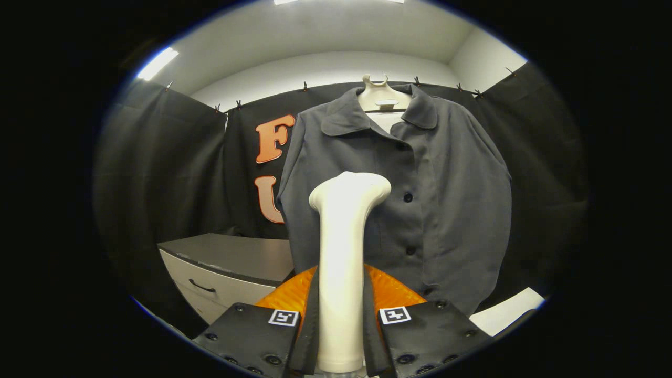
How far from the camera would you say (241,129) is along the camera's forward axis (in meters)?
1.013

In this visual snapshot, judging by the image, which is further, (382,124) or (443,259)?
(382,124)

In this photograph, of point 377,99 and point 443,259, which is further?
point 377,99

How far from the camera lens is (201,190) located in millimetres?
830

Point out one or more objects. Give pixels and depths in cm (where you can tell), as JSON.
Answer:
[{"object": "grey-topped cabinet", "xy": [226, 263], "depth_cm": 31.8}, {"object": "pale hanger", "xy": [379, 94]}, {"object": "white garment steamer", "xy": [342, 252], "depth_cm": 11.6}, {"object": "dark grey buttoned shirt", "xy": [420, 199], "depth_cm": 25.6}]

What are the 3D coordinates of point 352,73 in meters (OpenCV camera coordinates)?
(0.107, -1.250, 1.158)

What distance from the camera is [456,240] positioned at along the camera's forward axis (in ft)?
0.788

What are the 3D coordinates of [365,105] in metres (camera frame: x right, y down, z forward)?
(0.052, -0.219, 0.314)

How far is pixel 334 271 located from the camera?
0.104 metres

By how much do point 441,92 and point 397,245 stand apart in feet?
4.481

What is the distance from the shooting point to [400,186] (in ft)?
0.861

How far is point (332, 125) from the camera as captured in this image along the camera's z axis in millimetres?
297

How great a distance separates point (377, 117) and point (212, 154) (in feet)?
3.795

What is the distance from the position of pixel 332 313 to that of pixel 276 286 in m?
0.239

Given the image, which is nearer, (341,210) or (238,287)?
(341,210)

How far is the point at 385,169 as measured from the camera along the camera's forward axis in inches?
10.60

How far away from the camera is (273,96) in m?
1.024

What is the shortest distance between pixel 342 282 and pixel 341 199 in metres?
0.078
